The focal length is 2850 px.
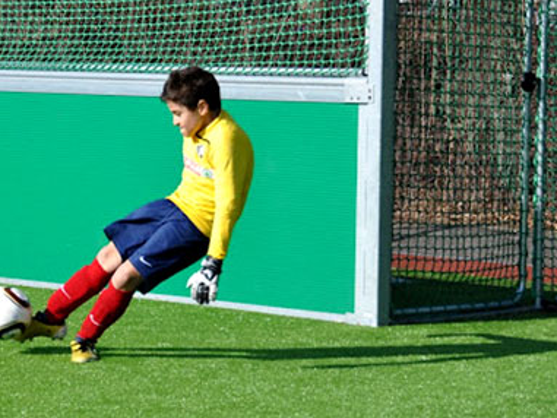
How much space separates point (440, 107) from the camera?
56.3ft

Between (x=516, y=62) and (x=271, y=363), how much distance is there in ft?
13.2

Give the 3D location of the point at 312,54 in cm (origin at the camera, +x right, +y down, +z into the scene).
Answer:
(21, -94, 1738)

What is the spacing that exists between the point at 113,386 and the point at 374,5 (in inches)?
145

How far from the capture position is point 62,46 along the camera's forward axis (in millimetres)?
19290

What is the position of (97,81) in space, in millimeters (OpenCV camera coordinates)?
(-1146, -809, 17983)

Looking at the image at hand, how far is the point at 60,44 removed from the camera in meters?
19.3

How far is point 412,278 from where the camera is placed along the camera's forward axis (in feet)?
60.6

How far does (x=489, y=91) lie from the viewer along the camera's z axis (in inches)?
674

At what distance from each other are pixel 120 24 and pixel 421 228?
2761 millimetres

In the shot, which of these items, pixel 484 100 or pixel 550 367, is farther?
pixel 484 100

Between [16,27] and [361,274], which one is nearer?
[361,274]

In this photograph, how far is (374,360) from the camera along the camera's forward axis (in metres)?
14.1

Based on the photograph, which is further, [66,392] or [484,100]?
[484,100]

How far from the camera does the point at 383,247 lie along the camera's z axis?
16.0 meters

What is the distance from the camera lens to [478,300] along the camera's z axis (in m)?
17.4

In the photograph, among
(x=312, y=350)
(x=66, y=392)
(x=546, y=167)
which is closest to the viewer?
(x=66, y=392)

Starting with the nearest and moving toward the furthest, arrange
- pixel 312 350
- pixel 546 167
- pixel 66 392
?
pixel 66 392, pixel 312 350, pixel 546 167

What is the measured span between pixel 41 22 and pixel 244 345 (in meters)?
5.35

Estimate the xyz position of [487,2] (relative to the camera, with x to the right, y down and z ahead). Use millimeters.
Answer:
(1245, -1232, 16970)

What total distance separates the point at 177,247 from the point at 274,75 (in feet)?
11.3

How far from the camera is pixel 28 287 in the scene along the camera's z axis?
60.7 feet

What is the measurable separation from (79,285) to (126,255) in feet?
1.18
